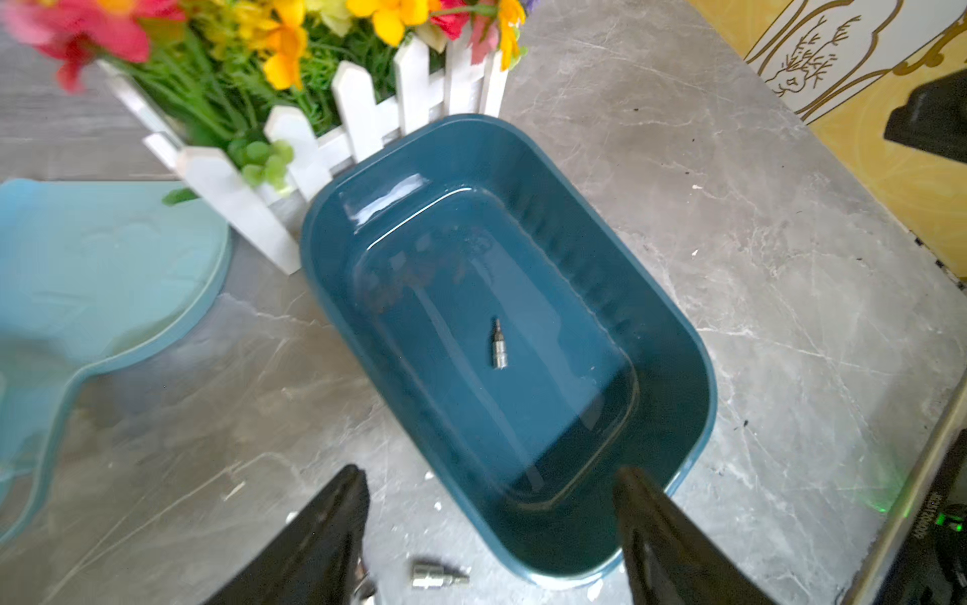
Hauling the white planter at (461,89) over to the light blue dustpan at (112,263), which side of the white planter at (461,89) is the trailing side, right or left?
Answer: Right
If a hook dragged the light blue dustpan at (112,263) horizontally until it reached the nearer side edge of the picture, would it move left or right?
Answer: Left
